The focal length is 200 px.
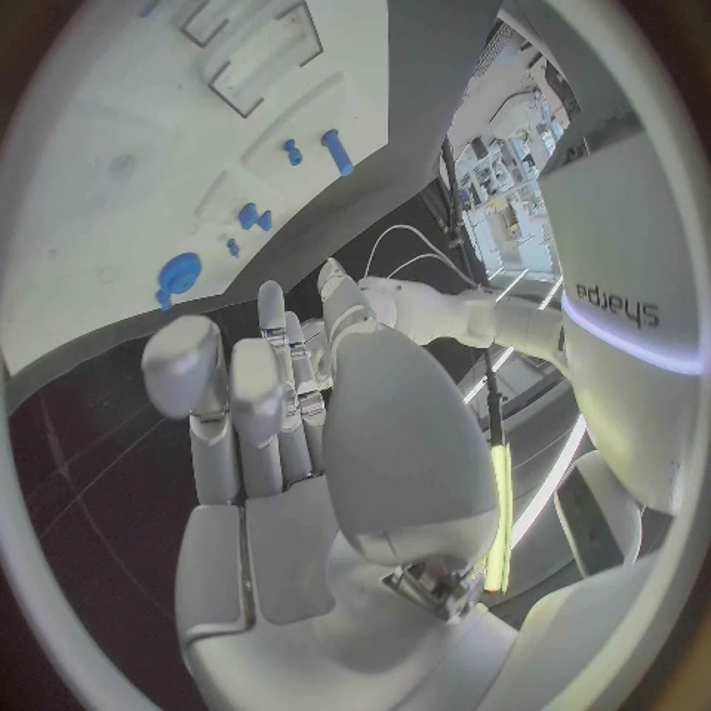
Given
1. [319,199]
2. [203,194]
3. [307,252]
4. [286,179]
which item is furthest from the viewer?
[307,252]

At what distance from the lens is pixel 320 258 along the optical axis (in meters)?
0.673

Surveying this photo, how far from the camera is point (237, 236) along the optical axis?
0.794ft

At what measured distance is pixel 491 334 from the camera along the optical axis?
0.410m

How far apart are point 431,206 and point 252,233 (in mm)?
632

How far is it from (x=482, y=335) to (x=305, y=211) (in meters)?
0.442

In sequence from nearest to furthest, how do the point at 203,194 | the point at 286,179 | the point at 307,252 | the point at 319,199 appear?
the point at 203,194 → the point at 286,179 → the point at 319,199 → the point at 307,252

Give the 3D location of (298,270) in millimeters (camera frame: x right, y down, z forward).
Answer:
(-169, -224, 633)

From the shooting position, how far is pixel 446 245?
2.151 ft

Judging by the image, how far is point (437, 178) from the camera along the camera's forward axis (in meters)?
0.594

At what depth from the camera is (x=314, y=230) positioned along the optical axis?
42.3cm

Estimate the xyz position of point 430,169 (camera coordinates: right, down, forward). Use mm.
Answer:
(222, -405, 433)

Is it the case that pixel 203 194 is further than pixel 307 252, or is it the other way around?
pixel 307 252

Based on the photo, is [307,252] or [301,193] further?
[307,252]

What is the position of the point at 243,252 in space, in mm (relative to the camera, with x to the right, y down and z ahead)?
(-179, -138, 296)

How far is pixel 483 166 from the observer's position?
2057mm

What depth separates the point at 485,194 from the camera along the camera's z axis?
7.171ft

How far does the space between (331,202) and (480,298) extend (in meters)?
0.380

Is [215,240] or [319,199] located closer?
[215,240]

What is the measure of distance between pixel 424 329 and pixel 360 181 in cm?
26.7

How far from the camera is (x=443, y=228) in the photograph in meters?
0.631

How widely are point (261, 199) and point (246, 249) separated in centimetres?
11.2

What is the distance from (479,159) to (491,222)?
80.1 cm
